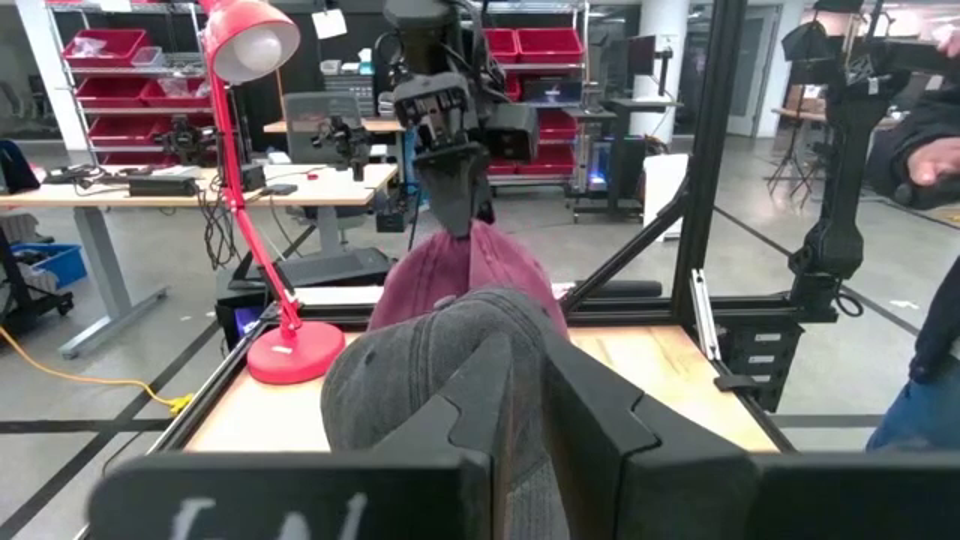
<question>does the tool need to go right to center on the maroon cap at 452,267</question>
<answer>nope</answer>
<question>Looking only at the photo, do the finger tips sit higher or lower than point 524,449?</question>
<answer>higher</answer>
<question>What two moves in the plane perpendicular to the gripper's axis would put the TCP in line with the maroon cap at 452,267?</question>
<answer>3.5 cm to the left, then 6.5 cm down</answer>
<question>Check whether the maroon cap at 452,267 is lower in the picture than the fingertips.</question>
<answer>nope</answer>
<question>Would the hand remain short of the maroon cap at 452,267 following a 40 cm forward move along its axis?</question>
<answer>nope</answer>
